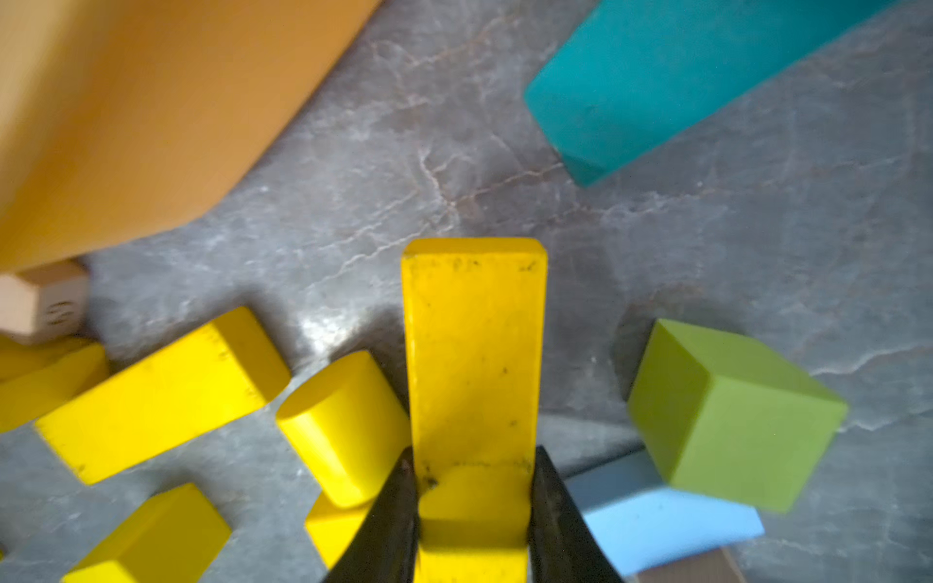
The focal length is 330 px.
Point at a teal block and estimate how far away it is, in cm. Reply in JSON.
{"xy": [656, 61], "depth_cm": 6.3}
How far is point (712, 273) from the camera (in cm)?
9.3
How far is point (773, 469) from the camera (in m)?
0.075
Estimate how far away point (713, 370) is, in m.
0.072
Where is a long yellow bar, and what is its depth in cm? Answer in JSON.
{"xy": [215, 375], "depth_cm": 10.1}
